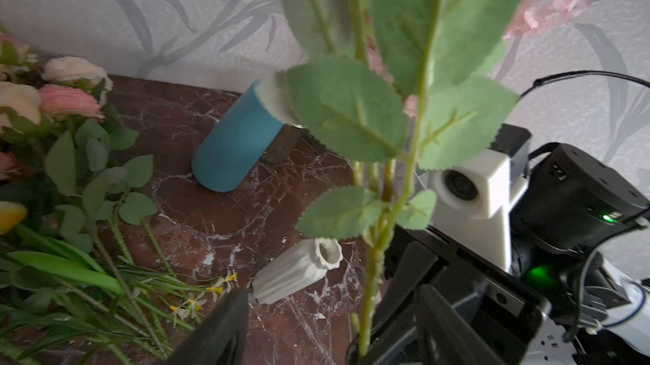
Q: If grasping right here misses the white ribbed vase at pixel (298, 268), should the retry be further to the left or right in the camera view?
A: left
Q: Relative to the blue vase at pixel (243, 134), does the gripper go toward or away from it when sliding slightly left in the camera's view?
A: toward
